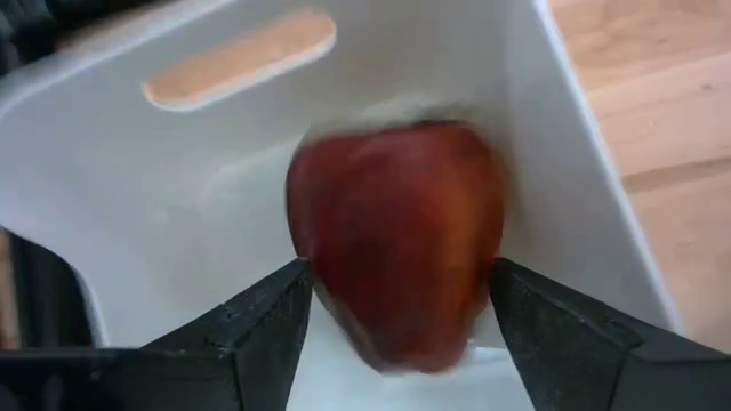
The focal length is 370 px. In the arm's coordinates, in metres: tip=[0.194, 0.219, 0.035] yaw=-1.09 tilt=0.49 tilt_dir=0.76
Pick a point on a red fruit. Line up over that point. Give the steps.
Red fruit: at (394, 190)
Where the gripper would land: (402, 273)
Offset right in the picture ≈ -0.001 m
Offset up in the picture ≈ 0.022 m
Picture right, in the arm's axes = (cos(yaw), sin(yaw)) = (cos(-1.09), sin(-1.09)) = (0.462, -0.887)
Picture up, in the arm's axes = (-sin(yaw), cos(yaw)) = (0.887, 0.462)
Move = offset right × picture right + offset up × picture up = -0.001 × (0.462, -0.887) + 0.022 × (0.887, 0.462) = (0.019, 0.011) m
New position = tip + move = (0.194, 0.219) + (0.019, 0.011) = (0.213, 0.230) m
Distance to move = √(0.019² + 0.011²) = 0.022 m
Lined up already (within 0.02 m)? 0.022 ≥ 0.02, so no
